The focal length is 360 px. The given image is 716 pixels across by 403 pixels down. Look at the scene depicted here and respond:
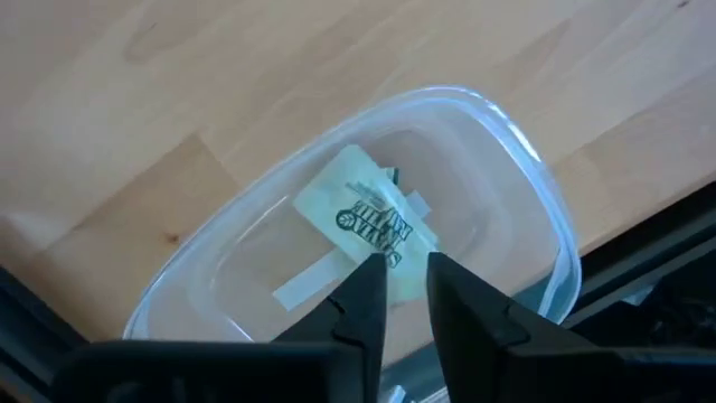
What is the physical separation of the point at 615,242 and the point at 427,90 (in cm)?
11.2

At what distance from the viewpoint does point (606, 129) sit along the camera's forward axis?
0.484 feet

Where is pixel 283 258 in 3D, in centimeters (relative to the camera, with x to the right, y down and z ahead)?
(-3.4, 2.3, 16.0)

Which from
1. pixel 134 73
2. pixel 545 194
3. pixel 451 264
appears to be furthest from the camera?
pixel 545 194

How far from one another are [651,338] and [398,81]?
0.579 feet

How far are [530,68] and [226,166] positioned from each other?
126 mm

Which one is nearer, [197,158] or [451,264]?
[451,264]

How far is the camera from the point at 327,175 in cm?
14.0

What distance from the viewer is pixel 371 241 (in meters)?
0.15

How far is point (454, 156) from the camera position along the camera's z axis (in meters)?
0.15

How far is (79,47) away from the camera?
13.2cm

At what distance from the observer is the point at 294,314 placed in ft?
0.55

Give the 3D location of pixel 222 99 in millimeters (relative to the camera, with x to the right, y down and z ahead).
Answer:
(-54, -41, 139)

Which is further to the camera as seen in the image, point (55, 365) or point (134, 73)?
point (55, 365)

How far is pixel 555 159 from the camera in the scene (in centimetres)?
15.1

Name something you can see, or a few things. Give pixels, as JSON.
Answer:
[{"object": "clear bin", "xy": [526, 168]}]

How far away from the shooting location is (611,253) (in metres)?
0.16

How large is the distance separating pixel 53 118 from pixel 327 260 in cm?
12.2
